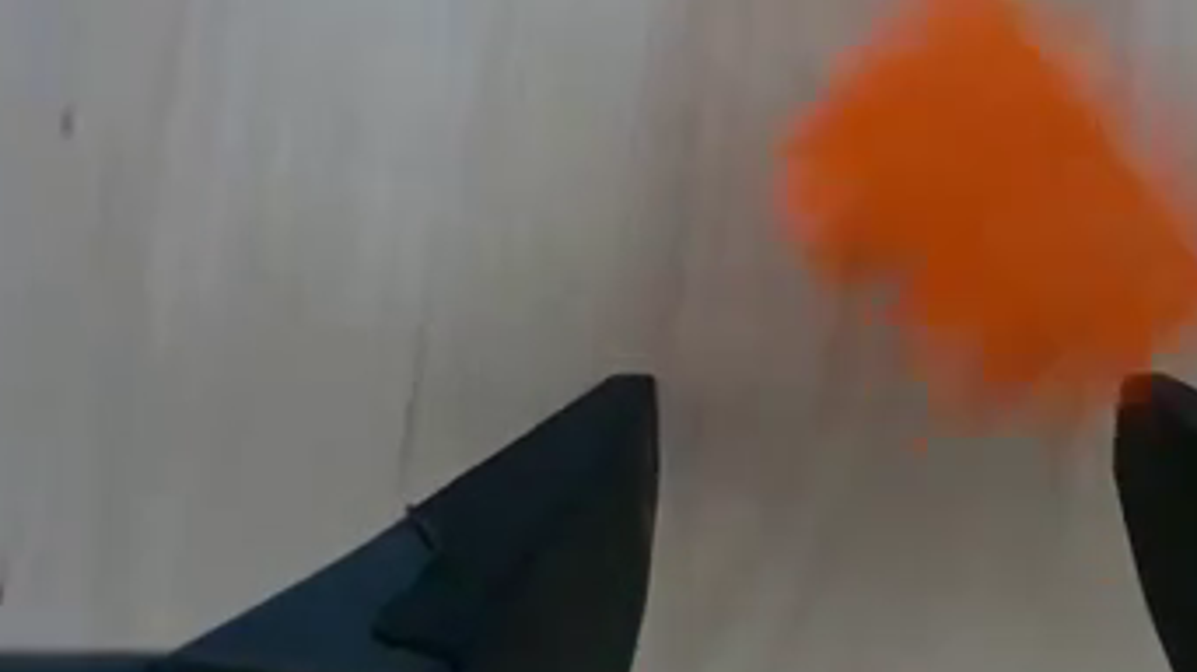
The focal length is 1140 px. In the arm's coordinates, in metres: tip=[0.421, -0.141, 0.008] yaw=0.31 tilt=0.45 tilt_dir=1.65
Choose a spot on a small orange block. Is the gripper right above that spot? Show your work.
Small orange block: at (999, 229)
Going straight down, the gripper lands at: (862, 433)
Gap right in the picture ~ 0.014 m
Gap up in the picture ~ 0.021 m
Picture right, in the arm's axes = (cos(yaw), sin(yaw)) = (cos(0.31), sin(0.31)) = (0.952, 0.305)
Picture up, in the arm's axes = (-sin(yaw), cos(yaw)) = (-0.305, 0.952)
Move = gap right * picture right + gap up * picture up = 0.014 * (0.952, 0.305) + 0.021 * (-0.305, 0.952) = (0.007, 0.024) m
Target = tip + move = (0.421, -0.141) + (0.007, 0.024) = (0.428, -0.117) m
Distance to move = sqrt(0.007**2 + 0.024**2) = 0.025 m
Lined up (within 0.02 m)? 0.025 >= 0.02, so no
